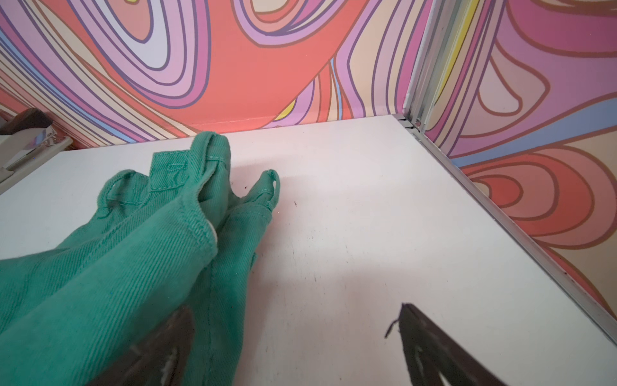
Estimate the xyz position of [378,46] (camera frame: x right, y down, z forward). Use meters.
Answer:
(0.137, -0.232, 0.367)

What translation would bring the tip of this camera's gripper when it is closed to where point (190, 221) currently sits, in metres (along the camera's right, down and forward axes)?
(-0.058, -0.036, 0.020)

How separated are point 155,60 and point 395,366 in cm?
47.6

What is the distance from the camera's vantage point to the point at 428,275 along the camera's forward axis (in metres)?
0.193

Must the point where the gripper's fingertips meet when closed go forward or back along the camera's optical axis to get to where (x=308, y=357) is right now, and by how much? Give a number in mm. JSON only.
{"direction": "forward", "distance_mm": 60}

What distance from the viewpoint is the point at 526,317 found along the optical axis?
166mm

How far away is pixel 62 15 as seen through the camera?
0.307m

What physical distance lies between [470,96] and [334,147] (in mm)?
205

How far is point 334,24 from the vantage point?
34.3 cm

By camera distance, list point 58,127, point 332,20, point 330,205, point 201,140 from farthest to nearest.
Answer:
point 58,127
point 332,20
point 330,205
point 201,140

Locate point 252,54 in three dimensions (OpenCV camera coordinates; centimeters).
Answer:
(-7.6, -21.3, 35.8)

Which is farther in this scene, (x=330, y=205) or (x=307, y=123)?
(x=307, y=123)

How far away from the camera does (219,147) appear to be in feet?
0.591

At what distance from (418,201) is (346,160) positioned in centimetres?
10.9

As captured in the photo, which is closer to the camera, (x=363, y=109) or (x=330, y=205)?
(x=330, y=205)

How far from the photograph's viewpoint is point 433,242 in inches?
8.50

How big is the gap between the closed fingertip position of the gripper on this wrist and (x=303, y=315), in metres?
0.090

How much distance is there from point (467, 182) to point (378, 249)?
8.39 inches

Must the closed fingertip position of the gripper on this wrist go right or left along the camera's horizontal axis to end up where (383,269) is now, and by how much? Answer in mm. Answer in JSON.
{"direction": "right", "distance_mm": 78}

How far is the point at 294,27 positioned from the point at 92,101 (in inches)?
14.38

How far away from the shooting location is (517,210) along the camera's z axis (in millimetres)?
262

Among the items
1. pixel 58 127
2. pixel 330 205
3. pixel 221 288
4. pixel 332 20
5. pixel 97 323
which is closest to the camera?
pixel 97 323

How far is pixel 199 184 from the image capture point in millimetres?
139

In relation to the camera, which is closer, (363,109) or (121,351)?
(121,351)

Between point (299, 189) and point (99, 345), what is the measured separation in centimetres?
22.3

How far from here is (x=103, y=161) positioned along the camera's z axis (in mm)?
348

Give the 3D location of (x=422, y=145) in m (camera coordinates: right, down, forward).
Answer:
(0.193, -0.068, 0.336)
